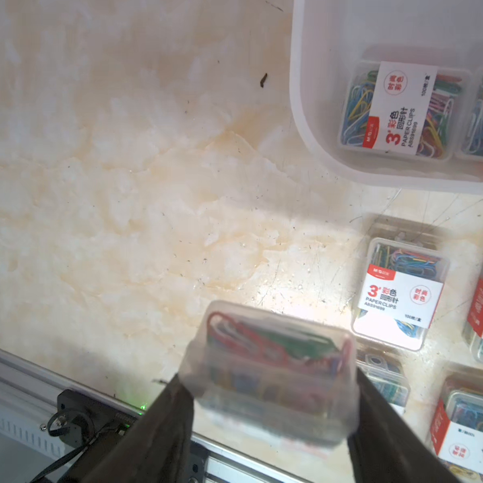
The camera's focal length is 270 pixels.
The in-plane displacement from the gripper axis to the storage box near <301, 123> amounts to 1.8 cm to the right and 7.4 cm up.
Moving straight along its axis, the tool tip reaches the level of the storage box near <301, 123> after 9.5 cm.
